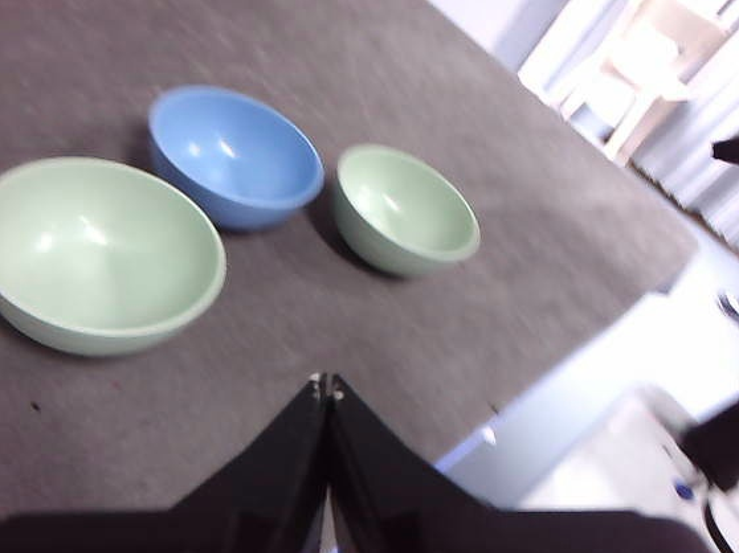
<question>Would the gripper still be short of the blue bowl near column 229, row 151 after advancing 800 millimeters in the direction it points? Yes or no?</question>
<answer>No</answer>
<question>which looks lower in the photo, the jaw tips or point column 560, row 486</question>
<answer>Point column 560, row 486</answer>
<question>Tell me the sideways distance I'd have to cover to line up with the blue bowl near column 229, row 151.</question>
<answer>Left by 84 millimeters</answer>
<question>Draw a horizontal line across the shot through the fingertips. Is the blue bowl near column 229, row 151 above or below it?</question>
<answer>Above</answer>
